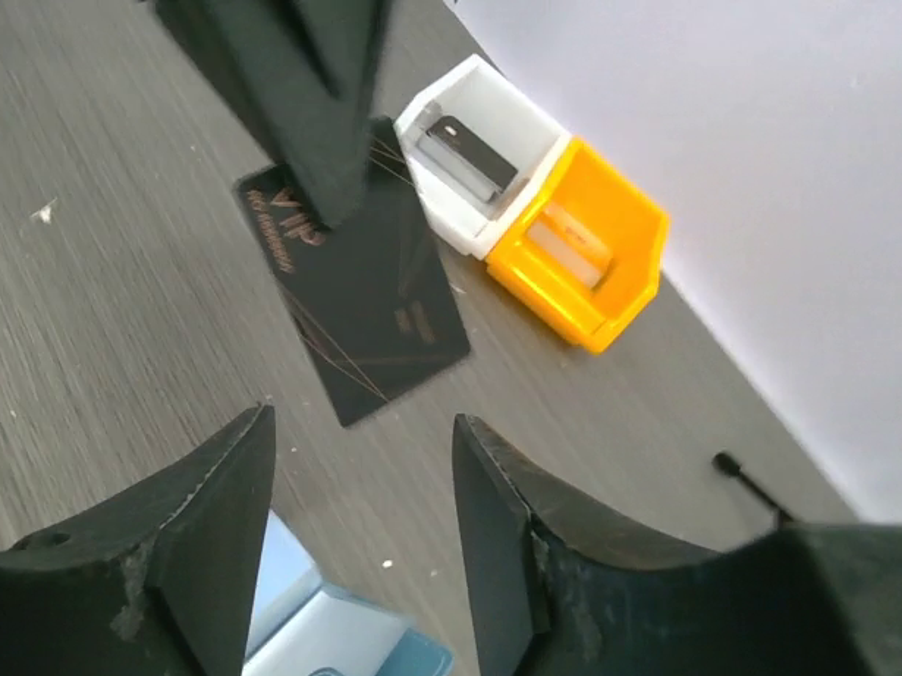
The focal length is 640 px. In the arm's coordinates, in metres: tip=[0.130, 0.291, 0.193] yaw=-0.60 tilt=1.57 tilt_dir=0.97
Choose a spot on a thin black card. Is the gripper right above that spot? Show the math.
Thin black card: at (360, 272)
Spot straight below the gripper: (168, 627)
Gap right in the picture ≈ 0.003 m
Gap up in the picture ≈ 0.059 m
Picture right, in the arm's axes = (cos(yaw), sin(yaw)) = (cos(-0.60), sin(-0.60)) = (0.825, -0.565)
Picture up, in the arm's axes = (-sin(yaw), cos(yaw)) = (0.565, 0.825)
Move = gap right × picture right + gap up × picture up = 0.003 × (0.825, -0.565) + 0.059 × (0.565, 0.825) = (0.036, 0.047) m
New position = tip + move = (0.130, 0.291) + (0.036, 0.047) = (0.166, 0.338) m
Length of the move = √(0.036² + 0.047²) = 0.059 m
Lined up (within 0.02 m)? 0.059 ≥ 0.02, so no
